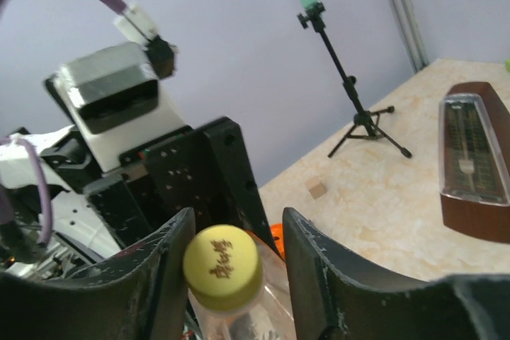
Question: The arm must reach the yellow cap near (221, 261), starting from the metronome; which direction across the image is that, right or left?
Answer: Left.

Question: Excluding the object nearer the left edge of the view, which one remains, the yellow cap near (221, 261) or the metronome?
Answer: The metronome.

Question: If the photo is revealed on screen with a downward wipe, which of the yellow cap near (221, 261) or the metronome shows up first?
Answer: The metronome.

